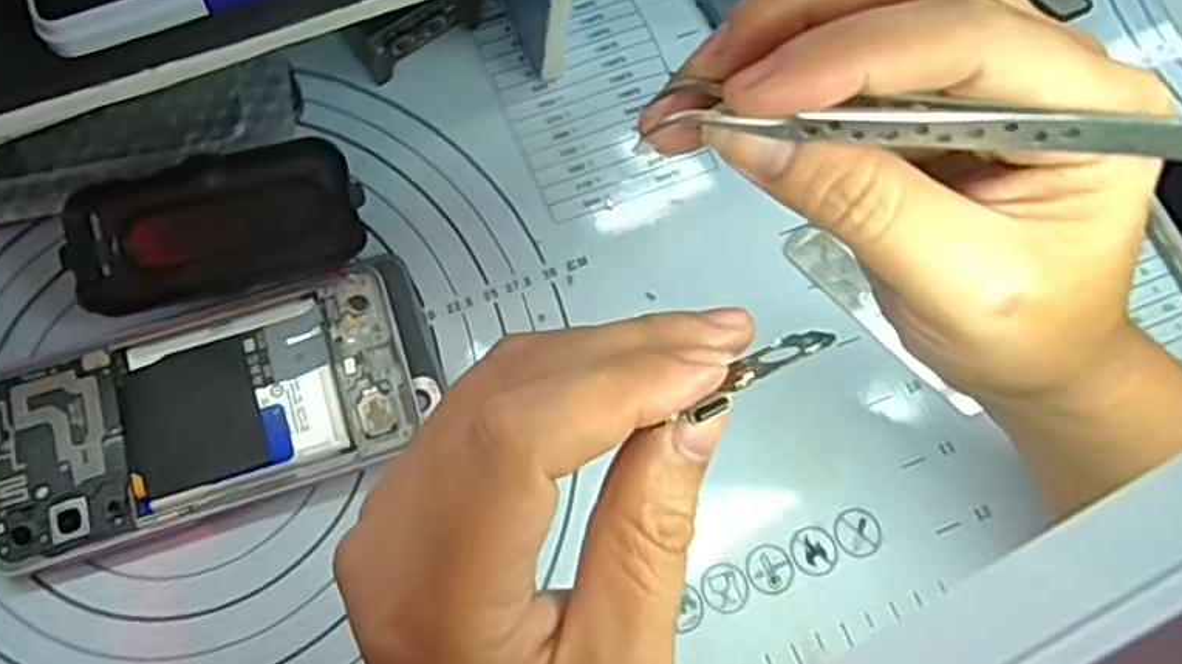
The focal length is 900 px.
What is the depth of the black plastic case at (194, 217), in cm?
35.4
